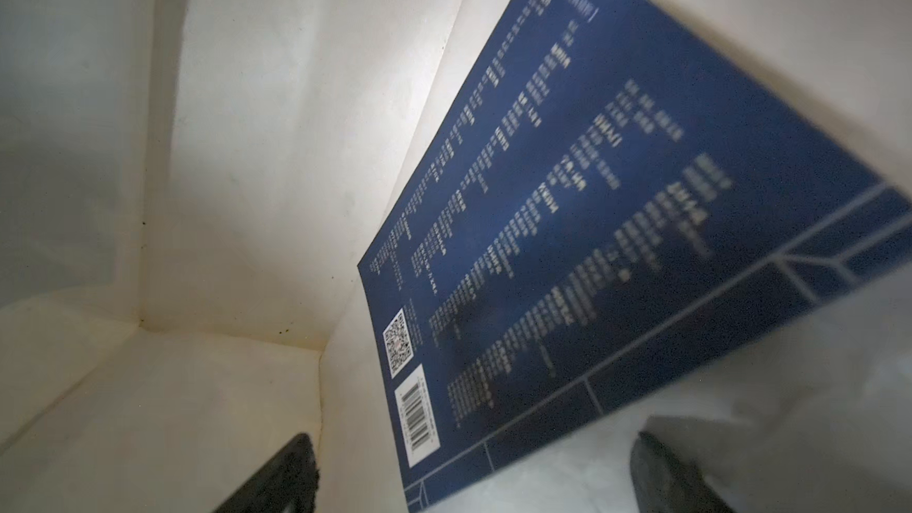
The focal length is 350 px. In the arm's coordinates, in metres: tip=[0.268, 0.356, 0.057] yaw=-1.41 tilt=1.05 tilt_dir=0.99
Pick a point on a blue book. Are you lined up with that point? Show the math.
Blue book: at (625, 216)
Where the gripper would land if lowered vertically: (553, 427)
Offset right in the image ≈ 0.031 m
Offset up in the image ≈ 0.062 m
Image right, in the arm's axes = (cos(yaw), sin(yaw)) = (cos(-1.41), sin(-1.41)) = (0.160, -0.987)
Image up, in the arm's axes = (-sin(yaw), cos(yaw)) = (0.987, 0.160)
Move = offset right × image right + offset up × image up = 0.031 × (0.160, -0.987) + 0.062 × (0.987, 0.160) = (0.066, -0.021) m
Goal = tip + move = (0.268, 0.356) + (0.066, -0.021) = (0.334, 0.335) m
Distance to move = √(0.066² + (-0.021)²) = 0.069 m
Lined up (within 0.02 m)? 0.069 ≥ 0.02, so no
